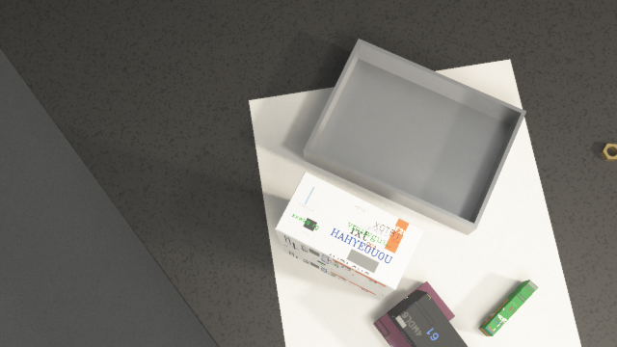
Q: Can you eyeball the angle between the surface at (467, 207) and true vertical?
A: about 90 deg
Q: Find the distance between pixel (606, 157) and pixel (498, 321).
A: about 0.248 meters
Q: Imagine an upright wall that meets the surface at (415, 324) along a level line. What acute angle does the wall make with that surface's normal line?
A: about 11 deg
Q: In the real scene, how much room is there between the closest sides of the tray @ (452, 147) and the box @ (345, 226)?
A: about 0.049 meters
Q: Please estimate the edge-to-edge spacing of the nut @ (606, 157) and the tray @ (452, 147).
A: about 0.109 meters
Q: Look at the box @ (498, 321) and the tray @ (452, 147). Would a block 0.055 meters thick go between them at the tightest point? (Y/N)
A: Y
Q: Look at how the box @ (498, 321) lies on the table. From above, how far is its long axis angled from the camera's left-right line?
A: about 44 deg
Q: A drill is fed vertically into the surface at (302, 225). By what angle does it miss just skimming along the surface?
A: about 90 deg
